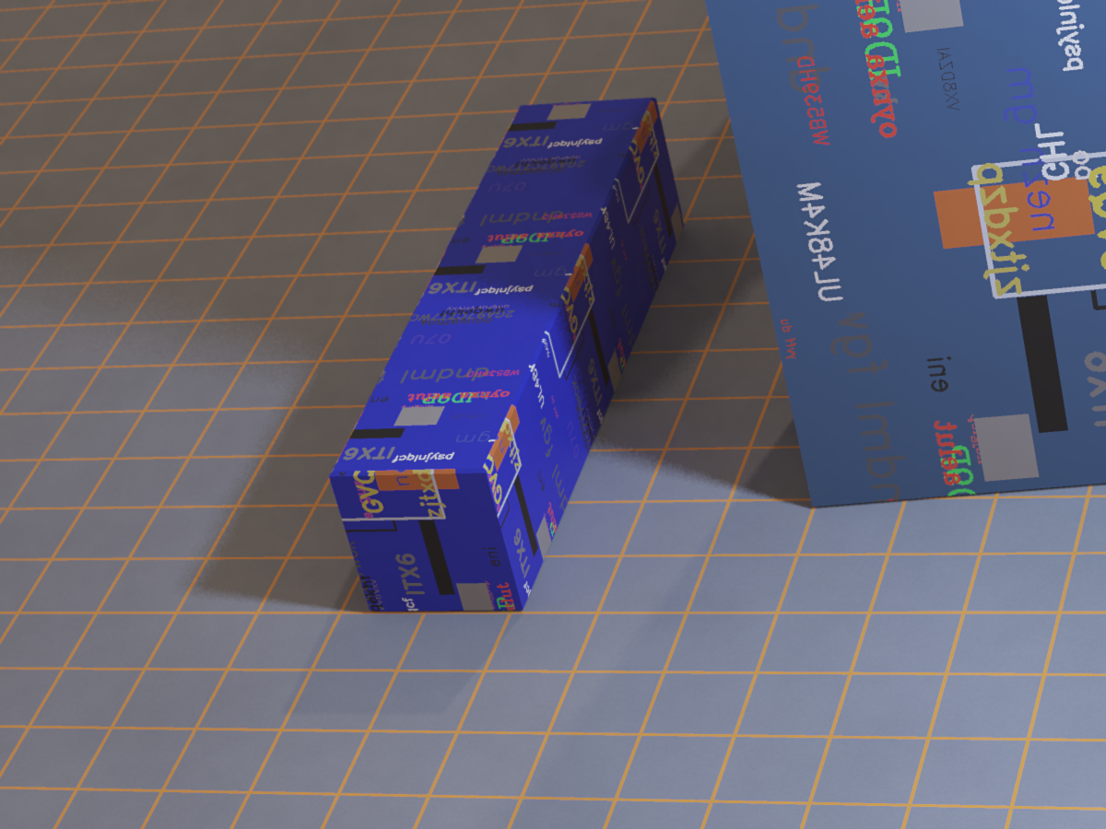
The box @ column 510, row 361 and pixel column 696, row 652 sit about 0.090 meters from each other.
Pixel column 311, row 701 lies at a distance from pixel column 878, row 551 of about 0.138 meters.
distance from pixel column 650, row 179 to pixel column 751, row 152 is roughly 0.150 meters
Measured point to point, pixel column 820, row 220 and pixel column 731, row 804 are 0.135 meters apart.
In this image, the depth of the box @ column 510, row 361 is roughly 0.833 meters.
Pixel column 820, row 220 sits 0.782 meters from the camera.
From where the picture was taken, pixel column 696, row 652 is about 0.792 meters away.
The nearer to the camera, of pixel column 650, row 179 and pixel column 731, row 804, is pixel column 731, row 804.
